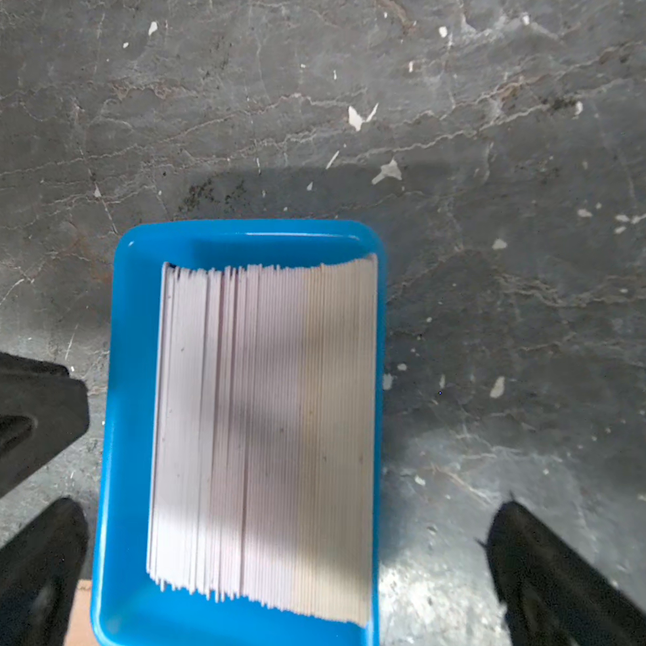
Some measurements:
Question: Say whether I should move up or down, in my camera's view, to point at the small blue plastic tray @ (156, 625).
Answer: down

Question: gripper has to go right for the small blue plastic tray?
Answer: no

Question: If I'm looking through this camera, how far away is the small blue plastic tray?
Answer: 13.8 cm

